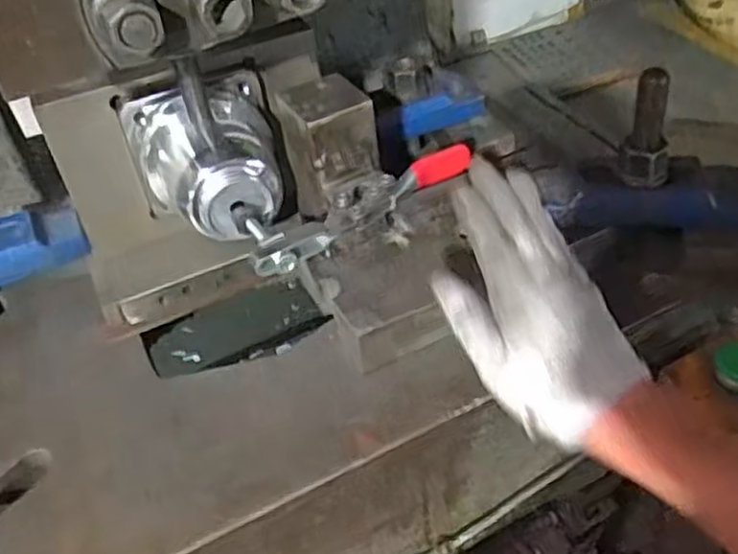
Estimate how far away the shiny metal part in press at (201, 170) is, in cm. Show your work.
Endpoints: (177, 87), (222, 241)
Actual size: about 10.9 cm
Size in the image = sqrt((222 - 177)^2 + (241 - 87)^2) = 160 px
Focal length: about 740 px
Distance = focal length * actual size / size in the image = 740 * 10.9 / 160 = 50.4 cm
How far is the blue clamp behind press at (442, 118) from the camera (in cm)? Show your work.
Endpoints: (401, 123), (484, 98)
Actual size: about 7.9 cm
Size in the image = sqrt((484 - 401)^2 + (123 - 98)^2) = 87 px
Distance = focal length * actual size / size in the image = 740 * 7.9 / 87 = 67.2 cm
